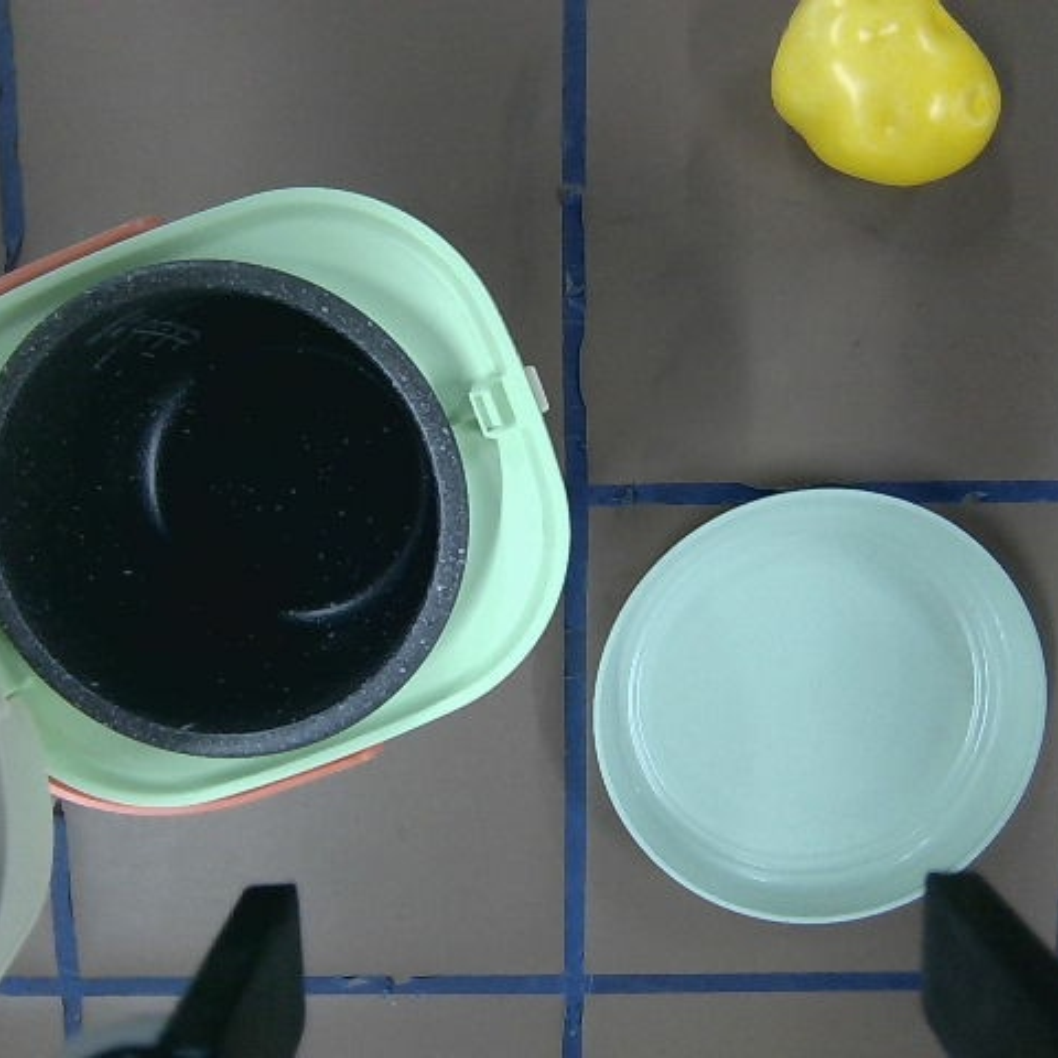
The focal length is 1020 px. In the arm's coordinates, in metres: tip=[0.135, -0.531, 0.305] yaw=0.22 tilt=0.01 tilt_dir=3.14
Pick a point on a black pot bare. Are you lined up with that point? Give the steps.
Black pot bare: pixel (206, 505)
Going straight down, the gripper lands at: (566, 594)
Error right in the image ~ -0.145 m
Error up in the image ~ 0.047 m
Image right, in the arm's axes = (cos(yaw), sin(yaw)) = (cos(0.22), sin(0.22)) = (0.976, 0.218)
Image up, in the arm's axes = (-sin(yaw), cos(yaw)) = (-0.218, 0.976)
Move = error right * image right + error up * image up = -0.145 * (0.976, 0.218) + 0.047 * (-0.218, 0.976) = (-0.152, 0.014) m
Target = tip + move = (0.135, -0.531) + (-0.152, 0.014) = (-0.017, -0.517) m
Length of the move = sqrt((-0.152)**2 + 0.014**2) = 0.153 m
Lined up (within 0.02 m)? 0.153 >= 0.02, so no
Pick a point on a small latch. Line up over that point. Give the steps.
Small latch: pixel (499, 402)
Going straight down, the gripper lands at: (566, 594)
Error right in the image ~ -0.021 m
Error up in the image ~ 0.084 m
Image right, in the arm's axes = (cos(yaw), sin(yaw)) = (cos(0.22), sin(0.22)) = (0.976, 0.218)
Image up, in the arm's axes = (-sin(yaw), cos(yaw)) = (-0.218, 0.976)
Move = error right * image right + error up * image up = -0.021 * (0.976, 0.218) + 0.084 * (-0.218, 0.976) = (-0.039, 0.077) m
Target = tip + move = (0.135, -0.531) + (-0.039, 0.077) = (0.096, -0.454) m
Length of the move = sqrt((-0.039)**2 + 0.077**2) = 0.086 m
Lined up to begin with (within 0.02 m)? 0.086 >= 0.02, so no
